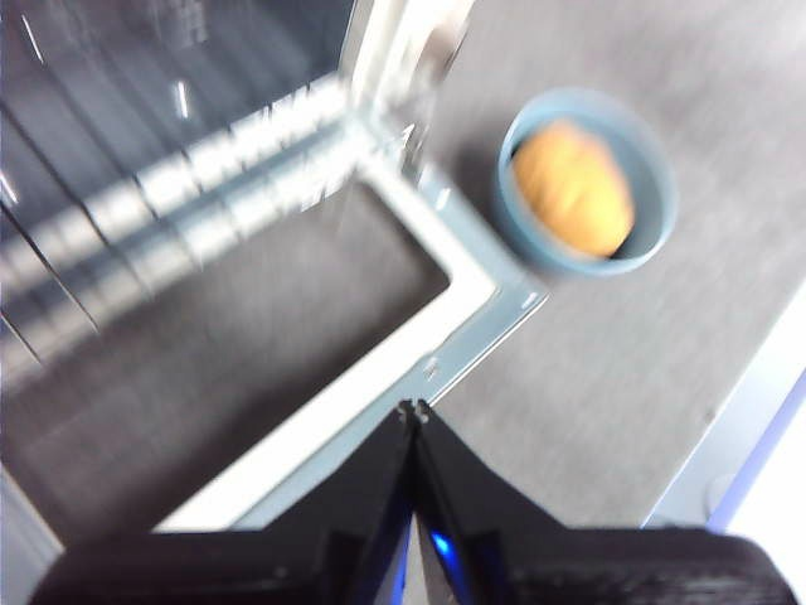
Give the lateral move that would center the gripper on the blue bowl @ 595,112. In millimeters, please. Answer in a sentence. To line the gripper up with the blue bowl @ 595,112, it needs to move 125 mm to the right.
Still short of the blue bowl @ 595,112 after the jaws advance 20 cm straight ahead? yes
